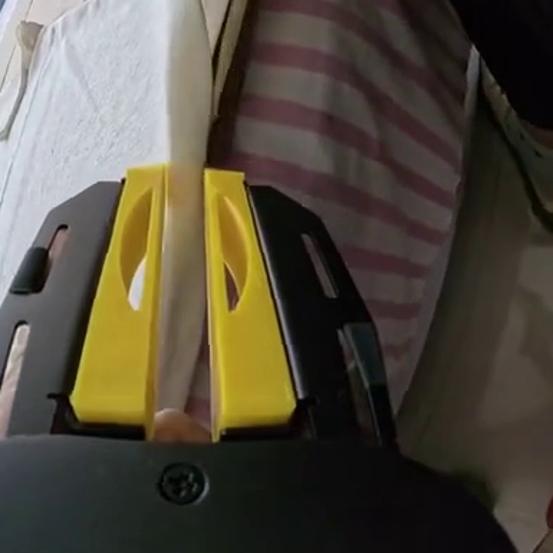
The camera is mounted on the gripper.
- distance between the surface at 474,364 and the surface at 470,322: 4.4 in.
- lens-to-surface at 474,364 distance: 41.6 in.
- the surface at 454,391 ↔ the surface at 481,125 distance: 29.0 in.
- the surface at 481,125 depth (from camera): 42.8 in.
